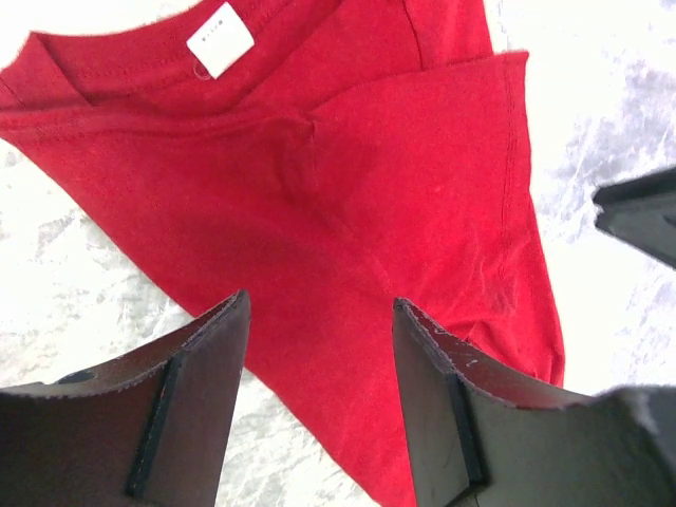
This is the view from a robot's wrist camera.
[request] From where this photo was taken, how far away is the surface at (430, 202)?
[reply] 26.7 cm
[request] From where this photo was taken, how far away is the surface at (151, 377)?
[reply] 7.6 cm
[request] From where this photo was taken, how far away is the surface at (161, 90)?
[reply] 18.0 cm
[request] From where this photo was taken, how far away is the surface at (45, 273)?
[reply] 18.2 cm
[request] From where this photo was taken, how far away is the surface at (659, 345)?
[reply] 54.6 cm
